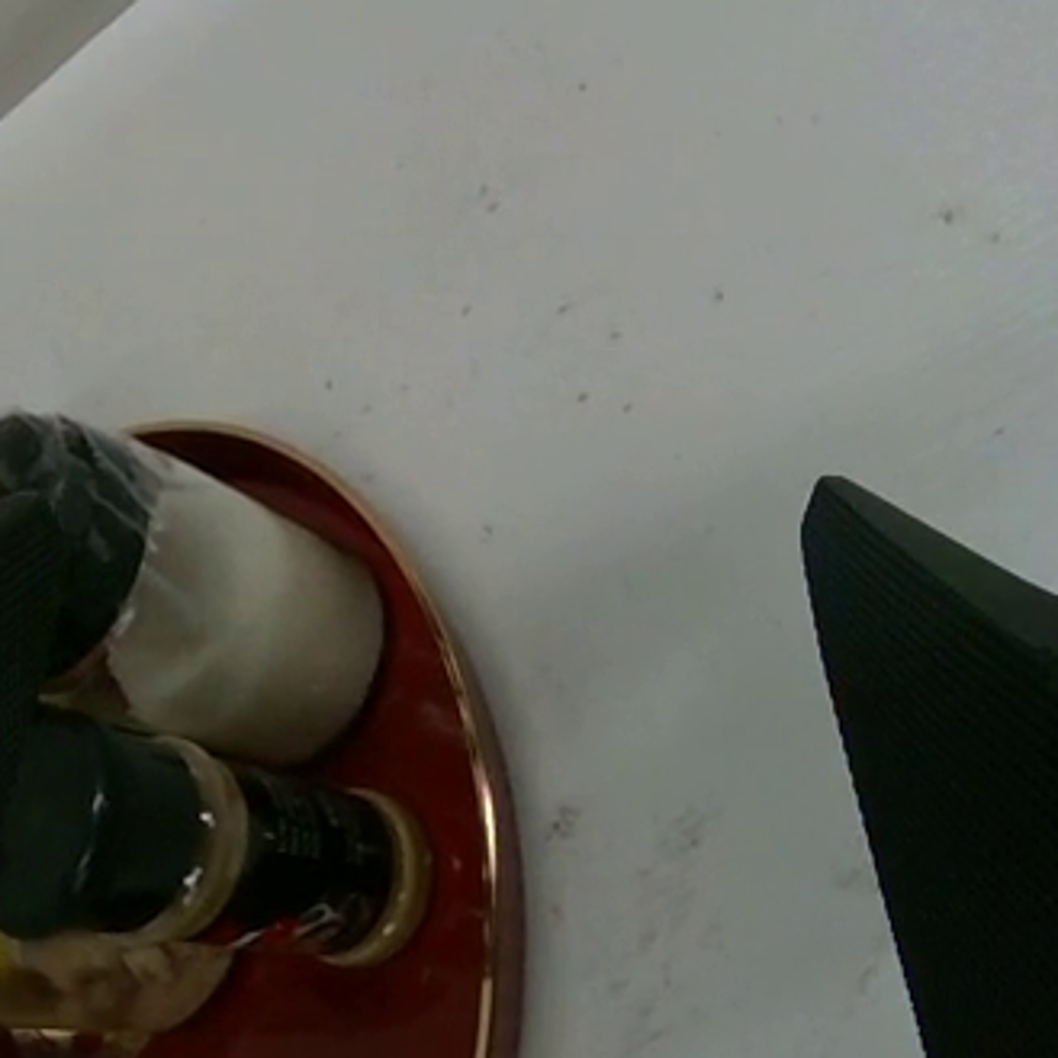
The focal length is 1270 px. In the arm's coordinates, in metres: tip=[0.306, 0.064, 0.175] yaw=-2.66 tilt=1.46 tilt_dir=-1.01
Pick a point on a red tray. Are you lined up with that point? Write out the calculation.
Red tray: pixel (413, 1030)
Spot straight below the gripper: (893, 778)
Error right in the image: about -0.117 m
Error up in the image: about -0.041 m
Image right, in the arm's axes = (cos(yaw), sin(yaw)) = (cos(-2.66), sin(-2.66)) = (-0.886, -0.463)
Image up, in the arm's axes = (-sin(yaw), cos(yaw)) = (0.463, -0.886)
Move = error right * image right + error up * image up = -0.117 * (-0.886, -0.463) + (-0.041) * (0.463, -0.886) = (0.085, 0.090) m
New position = tip + move = (0.306, 0.064) + (0.085, 0.090) = (0.391, 0.154) m
Length of the move = sqrt(0.085^2 + 0.090^2) = 0.124 m
Lined up (within 0.02 m)? 0.124 >= 0.02, so no
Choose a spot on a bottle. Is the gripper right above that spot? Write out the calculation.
Bottle: pixel (139, 837)
Spot straight below the gripper: (893, 778)
Error right in the image: about -0.110 m
Error up in the image: about -0.015 m
Image right, in the arm's axes = (cos(yaw), sin(yaw)) = (cos(-2.66), sin(-2.66)) = (-0.886, -0.463)
Image up, in the arm's axes = (-sin(yaw), cos(yaw)) = (0.463, -0.886)
Move = error right * image right + error up * image up = -0.110 * (-0.886, -0.463) + (-0.015) * (0.463, -0.886) = (0.091, 0.064) m
New position = tip + move = (0.306, 0.064) + (0.091, 0.064) = (0.397, 0.128) m
Length of the move = sqrt(0.091^2 + 0.064^2) = 0.111 m
Lined up (within 0.02 m)? 0.111 >= 0.02, so no
